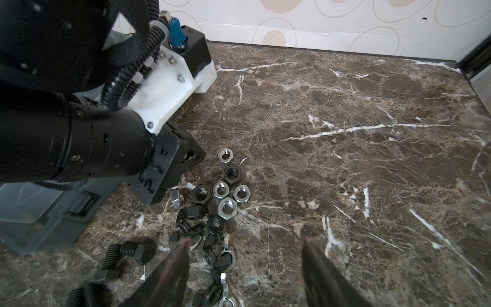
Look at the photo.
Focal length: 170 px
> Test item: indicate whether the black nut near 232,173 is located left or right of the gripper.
left
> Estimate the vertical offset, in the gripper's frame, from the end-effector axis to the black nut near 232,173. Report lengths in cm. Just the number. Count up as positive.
-4.6
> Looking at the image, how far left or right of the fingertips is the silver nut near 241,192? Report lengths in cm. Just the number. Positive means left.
0.6
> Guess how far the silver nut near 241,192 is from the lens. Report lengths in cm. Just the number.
23.3
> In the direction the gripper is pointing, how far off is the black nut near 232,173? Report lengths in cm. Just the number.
14.4
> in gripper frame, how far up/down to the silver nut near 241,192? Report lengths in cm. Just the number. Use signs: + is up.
-6.1
